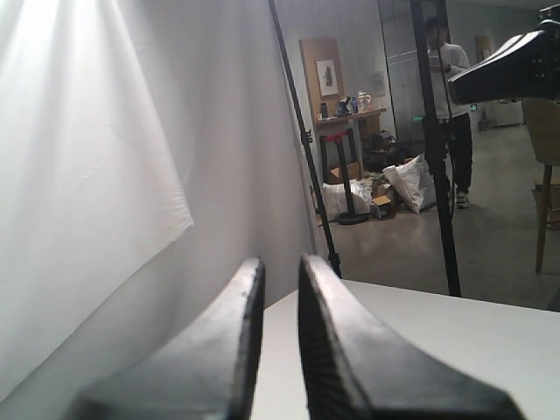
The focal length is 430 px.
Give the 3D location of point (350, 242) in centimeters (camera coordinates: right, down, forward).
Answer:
(67.0, 48.6, 400.8)

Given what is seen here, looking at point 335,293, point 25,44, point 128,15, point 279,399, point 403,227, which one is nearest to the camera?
point 335,293

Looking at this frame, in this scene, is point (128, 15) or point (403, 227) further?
point (403, 227)

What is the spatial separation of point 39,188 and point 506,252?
3.108 m

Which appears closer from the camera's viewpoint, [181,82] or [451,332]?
[451,332]

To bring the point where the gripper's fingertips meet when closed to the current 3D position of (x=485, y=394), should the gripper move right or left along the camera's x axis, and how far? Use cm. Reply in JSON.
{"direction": "right", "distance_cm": 2.5}

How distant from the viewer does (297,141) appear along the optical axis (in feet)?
4.428

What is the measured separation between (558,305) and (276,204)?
1895 mm

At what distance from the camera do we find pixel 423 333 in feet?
2.466

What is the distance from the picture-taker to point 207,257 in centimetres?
110.9

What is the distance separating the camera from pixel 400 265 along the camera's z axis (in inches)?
129.16

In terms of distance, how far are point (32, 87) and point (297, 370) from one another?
2.272 feet

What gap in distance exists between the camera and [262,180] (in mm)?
1248

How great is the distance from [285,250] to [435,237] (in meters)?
2.780

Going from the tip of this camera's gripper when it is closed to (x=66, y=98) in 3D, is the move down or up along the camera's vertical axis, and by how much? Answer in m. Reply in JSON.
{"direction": "up", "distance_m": 0.211}

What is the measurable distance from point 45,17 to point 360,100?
175.94 inches

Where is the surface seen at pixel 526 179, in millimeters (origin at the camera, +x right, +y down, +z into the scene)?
(2700, -118, 4742)

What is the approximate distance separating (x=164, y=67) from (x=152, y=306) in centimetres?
56.0

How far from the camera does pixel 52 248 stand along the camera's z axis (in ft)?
2.666

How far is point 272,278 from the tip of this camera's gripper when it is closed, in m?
1.173

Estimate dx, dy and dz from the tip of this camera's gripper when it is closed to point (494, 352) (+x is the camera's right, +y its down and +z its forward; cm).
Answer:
(33.0, 21.6, 54.8)

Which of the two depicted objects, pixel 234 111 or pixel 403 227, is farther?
pixel 403 227

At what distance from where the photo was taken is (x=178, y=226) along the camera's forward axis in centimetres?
102.4

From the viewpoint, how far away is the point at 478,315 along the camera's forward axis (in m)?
0.778

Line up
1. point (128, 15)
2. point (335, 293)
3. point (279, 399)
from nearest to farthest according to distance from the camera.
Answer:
point (335, 293), point (279, 399), point (128, 15)

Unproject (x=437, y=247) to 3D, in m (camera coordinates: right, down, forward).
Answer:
(1.293, 0.461, 3.530)

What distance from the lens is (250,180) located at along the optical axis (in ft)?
4.002
